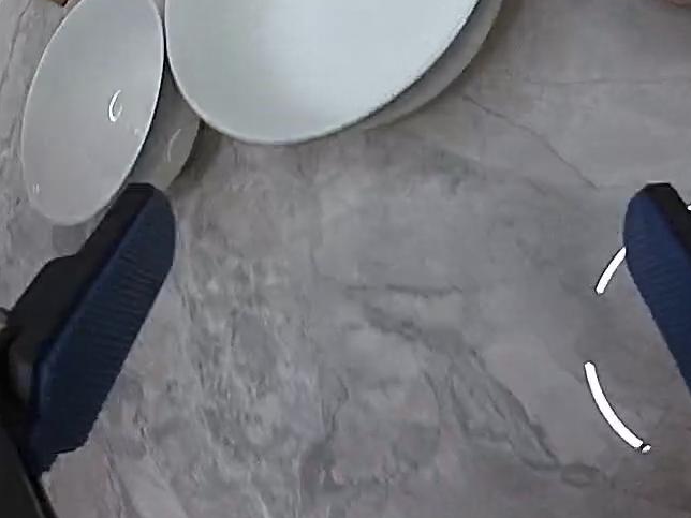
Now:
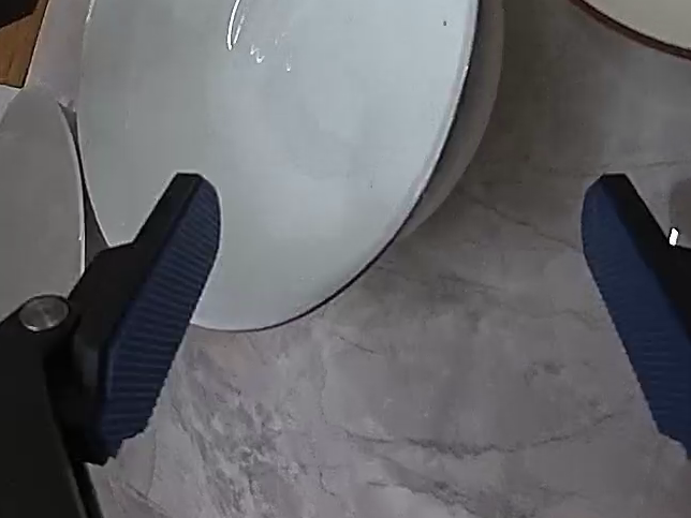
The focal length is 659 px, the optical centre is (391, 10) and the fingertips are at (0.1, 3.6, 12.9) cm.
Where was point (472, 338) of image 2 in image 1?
[450, 200]
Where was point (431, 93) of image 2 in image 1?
[443, 21]
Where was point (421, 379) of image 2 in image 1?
[404, 235]
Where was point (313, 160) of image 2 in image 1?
[349, 60]
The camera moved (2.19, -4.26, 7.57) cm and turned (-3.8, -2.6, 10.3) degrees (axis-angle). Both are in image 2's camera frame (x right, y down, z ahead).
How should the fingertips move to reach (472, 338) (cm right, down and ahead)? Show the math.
In image 1: (450, 200)
Lens distortion: too large to triangulate
Depth ≈ 16.8 cm
Right of the camera ≈ 2.3 cm
Down from the camera ≈ 9.2 cm
Offset = (right, down, depth) - fingertips = (2.3, 9.2, 16.8) - (0.1, 3.6, 12.9) = (2.2, 5.6, 3.9) cm
Between the fingers? no
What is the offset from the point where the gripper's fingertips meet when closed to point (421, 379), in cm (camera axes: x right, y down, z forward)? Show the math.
In image 1: (404, 235)
Lens distortion: too large to triangulate
Depth ≈ 17.4 cm
Right of the camera ≈ 0.9 cm
Down from the camera ≈ 11.0 cm
Offset = (right, down, depth) - fingertips = (0.9, 11.0, 17.4) - (0.1, 3.6, 12.9) = (0.8, 7.4, 4.5) cm
Between the fingers? no
